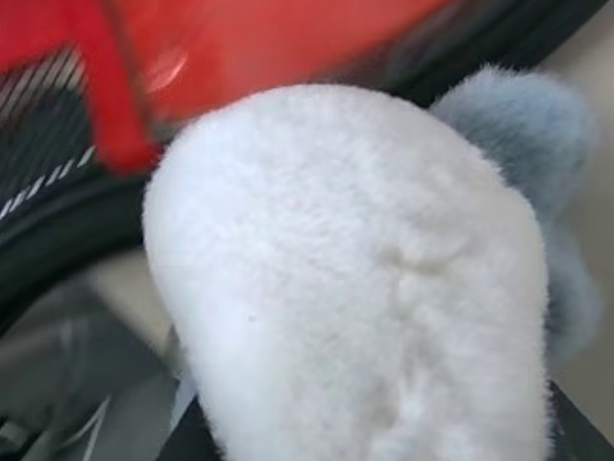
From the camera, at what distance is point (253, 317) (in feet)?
0.209

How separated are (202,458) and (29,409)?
1.361ft

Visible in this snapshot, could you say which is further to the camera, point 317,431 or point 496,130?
point 496,130

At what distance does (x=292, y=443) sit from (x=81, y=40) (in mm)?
134

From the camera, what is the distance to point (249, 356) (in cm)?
6.3

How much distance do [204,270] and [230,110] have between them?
19 millimetres

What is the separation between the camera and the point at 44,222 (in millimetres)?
159

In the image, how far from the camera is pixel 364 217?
0.066 m

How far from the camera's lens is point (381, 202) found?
0.067 m

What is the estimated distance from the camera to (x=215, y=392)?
6.5 centimetres

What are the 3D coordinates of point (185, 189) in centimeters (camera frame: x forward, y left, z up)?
(7.3, 1.2, 0.4)

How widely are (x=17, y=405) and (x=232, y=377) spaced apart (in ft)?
1.356

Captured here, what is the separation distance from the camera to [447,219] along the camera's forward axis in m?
0.068

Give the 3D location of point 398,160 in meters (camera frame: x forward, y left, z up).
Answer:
(0.070, -0.008, 0.006)

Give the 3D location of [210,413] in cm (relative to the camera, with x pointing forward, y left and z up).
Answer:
(6.7, 0.9, -1.7)

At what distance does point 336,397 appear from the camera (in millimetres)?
60

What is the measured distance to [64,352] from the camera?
45.1 cm
